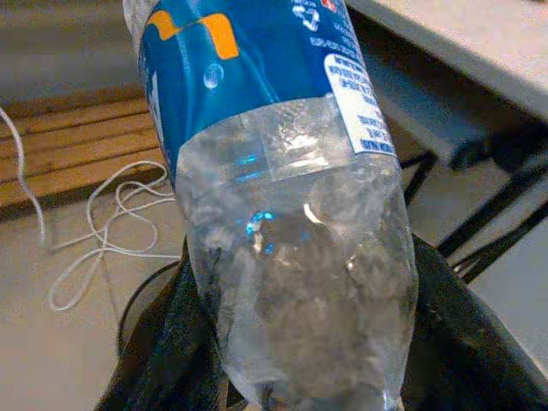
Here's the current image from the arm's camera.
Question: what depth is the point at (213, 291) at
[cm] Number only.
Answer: 6.6

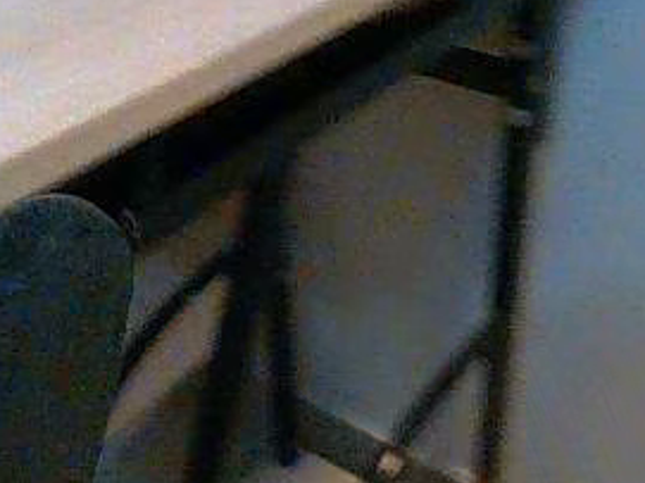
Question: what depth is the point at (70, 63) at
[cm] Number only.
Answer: 32.1

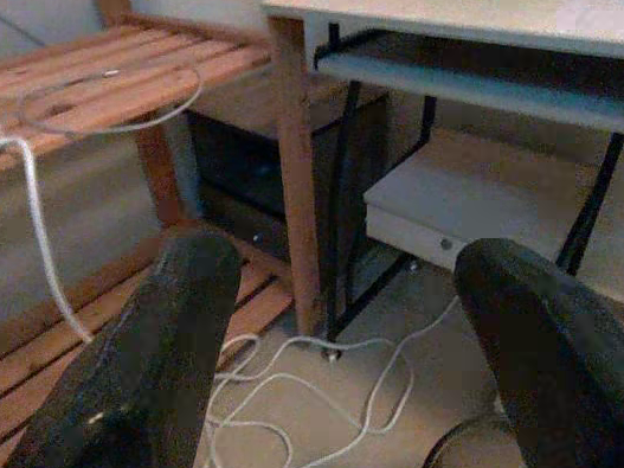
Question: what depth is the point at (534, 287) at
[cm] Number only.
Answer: 7.6

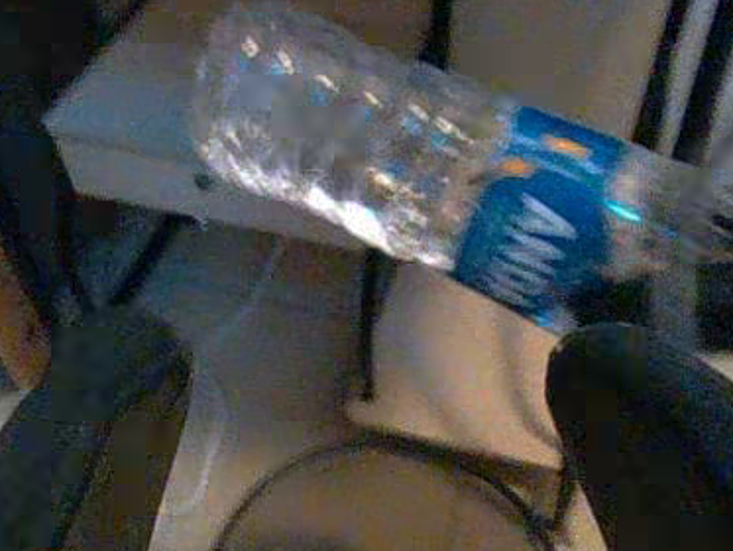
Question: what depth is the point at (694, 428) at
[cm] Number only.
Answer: 7.4

